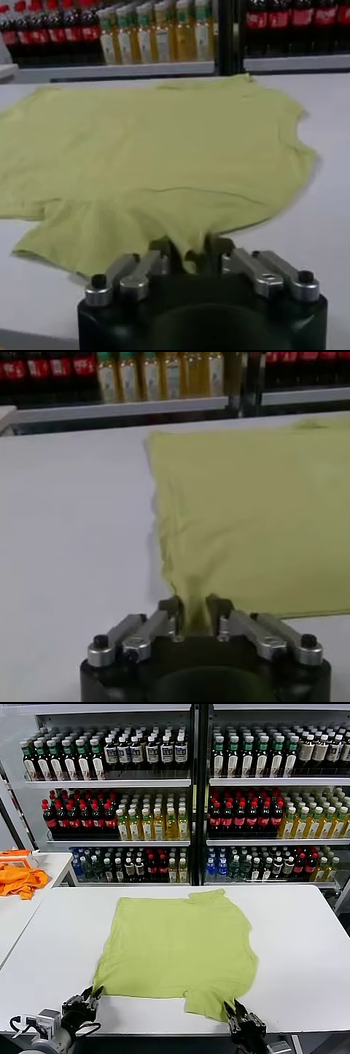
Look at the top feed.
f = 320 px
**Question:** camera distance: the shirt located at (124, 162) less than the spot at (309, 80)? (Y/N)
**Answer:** Y

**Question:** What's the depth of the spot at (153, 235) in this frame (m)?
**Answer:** 0.252 m

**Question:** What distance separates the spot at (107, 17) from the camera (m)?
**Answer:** 1.157 m

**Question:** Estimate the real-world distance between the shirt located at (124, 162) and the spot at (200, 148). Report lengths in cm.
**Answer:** 9.2 cm

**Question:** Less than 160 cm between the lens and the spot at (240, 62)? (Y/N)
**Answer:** Y

